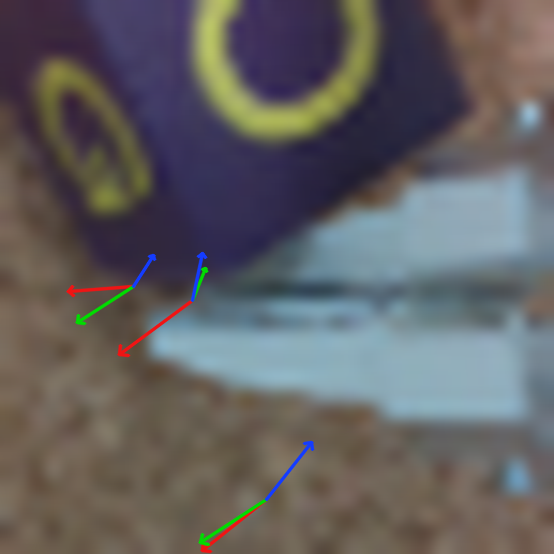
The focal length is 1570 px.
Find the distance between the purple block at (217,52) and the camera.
Around 14.8 cm
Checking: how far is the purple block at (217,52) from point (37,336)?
Around 5.2 cm
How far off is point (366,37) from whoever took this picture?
Around 15.4 cm
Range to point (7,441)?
Around 18.3 cm
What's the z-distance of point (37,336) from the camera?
Around 18.5 cm
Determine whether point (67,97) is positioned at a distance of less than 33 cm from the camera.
Yes
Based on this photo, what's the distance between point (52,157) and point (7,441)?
Around 3.4 cm
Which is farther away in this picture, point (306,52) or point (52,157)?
Point (52,157)
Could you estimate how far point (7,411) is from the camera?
Around 18.3 cm
